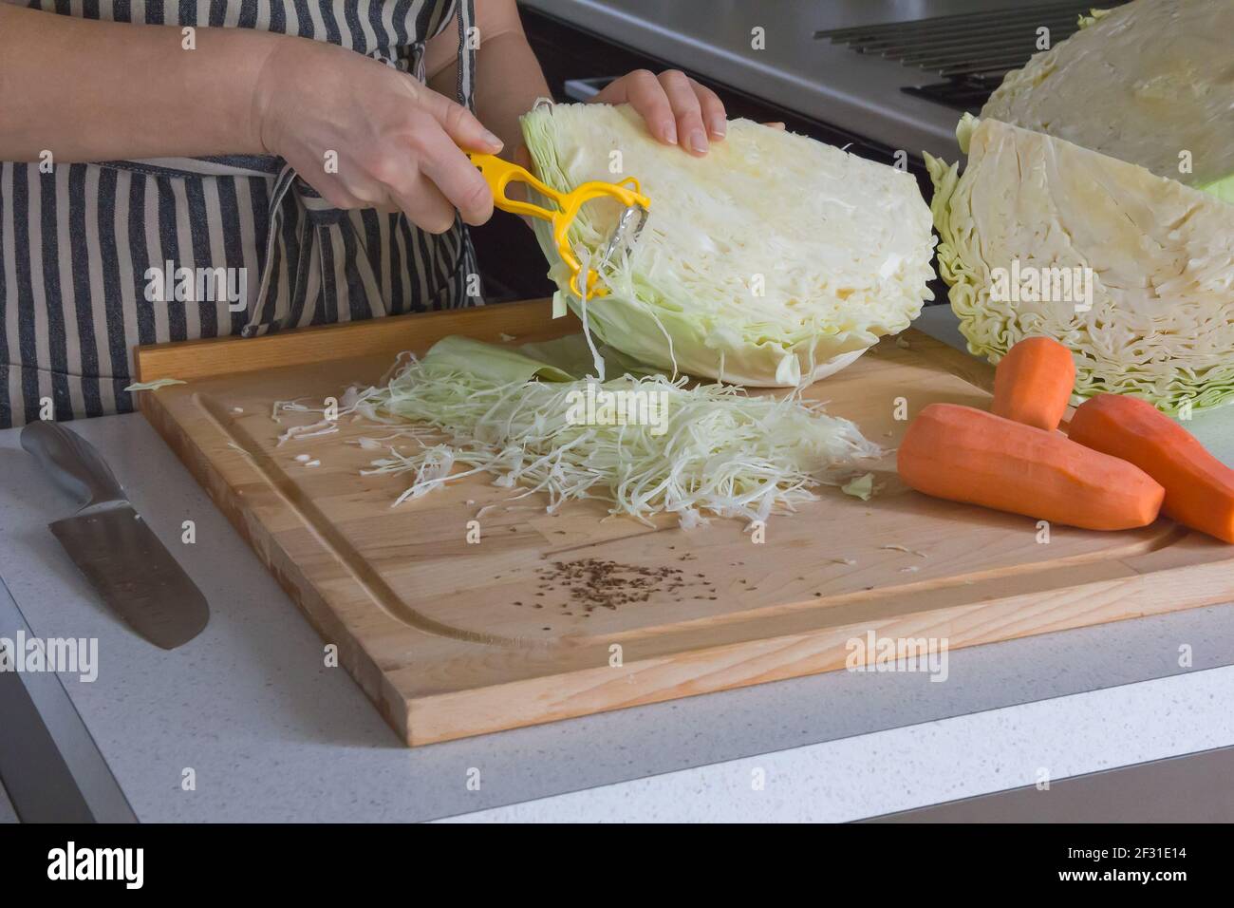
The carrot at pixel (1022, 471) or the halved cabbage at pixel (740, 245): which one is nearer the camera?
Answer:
The carrot
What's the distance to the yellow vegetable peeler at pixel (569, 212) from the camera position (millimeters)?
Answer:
About 1244mm
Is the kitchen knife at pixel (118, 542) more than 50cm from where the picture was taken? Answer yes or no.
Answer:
Yes
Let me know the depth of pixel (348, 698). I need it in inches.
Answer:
About 38.3in
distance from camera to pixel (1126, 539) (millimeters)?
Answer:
About 1090mm
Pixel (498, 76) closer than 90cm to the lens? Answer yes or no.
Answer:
No
